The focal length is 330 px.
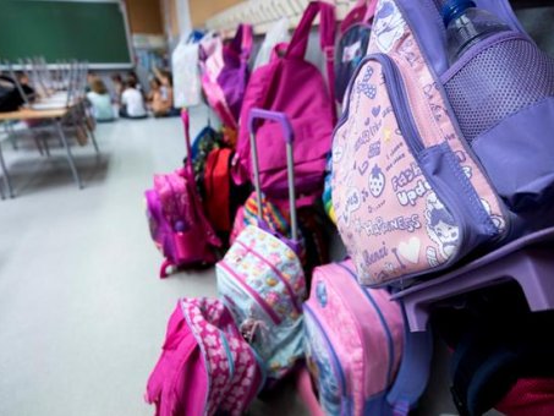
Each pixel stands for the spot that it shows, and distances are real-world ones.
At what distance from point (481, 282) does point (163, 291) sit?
1.26 meters

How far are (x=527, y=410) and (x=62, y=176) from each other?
3132 millimetres

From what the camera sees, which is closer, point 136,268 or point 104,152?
point 136,268

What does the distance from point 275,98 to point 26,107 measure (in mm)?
2168

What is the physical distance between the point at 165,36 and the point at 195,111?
4.53 m

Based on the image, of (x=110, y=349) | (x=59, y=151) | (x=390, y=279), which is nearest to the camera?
(x=390, y=279)

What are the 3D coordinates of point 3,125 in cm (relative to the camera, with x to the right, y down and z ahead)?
(-323, -97, 392)

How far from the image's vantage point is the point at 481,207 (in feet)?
1.20

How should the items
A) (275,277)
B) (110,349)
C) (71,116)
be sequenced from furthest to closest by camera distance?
(71,116) > (110,349) > (275,277)

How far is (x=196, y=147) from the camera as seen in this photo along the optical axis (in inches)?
61.9

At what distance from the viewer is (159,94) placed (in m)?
5.03

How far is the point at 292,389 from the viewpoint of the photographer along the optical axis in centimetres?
98

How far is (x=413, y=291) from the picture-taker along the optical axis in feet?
1.62

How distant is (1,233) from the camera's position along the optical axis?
1.87 m

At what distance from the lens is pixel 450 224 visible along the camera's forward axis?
0.37 metres

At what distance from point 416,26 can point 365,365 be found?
59cm

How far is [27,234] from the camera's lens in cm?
186

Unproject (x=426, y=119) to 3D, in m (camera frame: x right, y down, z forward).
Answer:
(0.19, -0.11, 0.42)

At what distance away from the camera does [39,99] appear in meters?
2.76

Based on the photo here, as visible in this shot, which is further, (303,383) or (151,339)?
(151,339)

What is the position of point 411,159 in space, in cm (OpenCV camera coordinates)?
(17, -6, 42)

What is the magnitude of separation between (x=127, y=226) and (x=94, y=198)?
0.57 m

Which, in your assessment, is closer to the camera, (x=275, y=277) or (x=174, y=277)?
(x=275, y=277)
